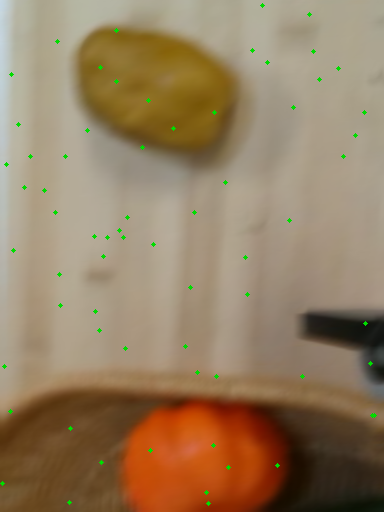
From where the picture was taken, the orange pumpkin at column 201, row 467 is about 0.336 metres away.
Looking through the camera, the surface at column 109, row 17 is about 0.444 metres away.
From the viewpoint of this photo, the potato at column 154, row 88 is 0.369 metres away.
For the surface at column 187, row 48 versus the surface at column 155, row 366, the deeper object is the surface at column 155, row 366.
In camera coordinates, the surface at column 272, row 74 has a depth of 0.395 metres.
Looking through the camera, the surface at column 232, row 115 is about 0.407 metres away.
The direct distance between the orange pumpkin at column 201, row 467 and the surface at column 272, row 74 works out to 0.210 metres.
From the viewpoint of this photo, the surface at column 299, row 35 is 0.387 metres away.
